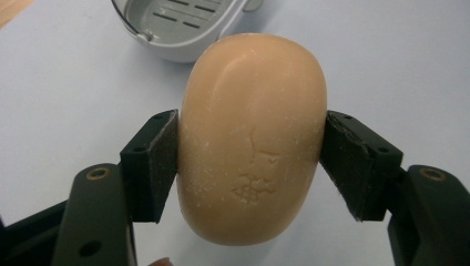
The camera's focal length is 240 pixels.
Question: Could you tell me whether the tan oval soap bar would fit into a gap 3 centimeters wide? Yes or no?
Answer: no

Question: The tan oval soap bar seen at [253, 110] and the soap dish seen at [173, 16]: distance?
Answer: 15.6 centimeters

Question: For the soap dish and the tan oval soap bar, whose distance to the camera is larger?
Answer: the soap dish

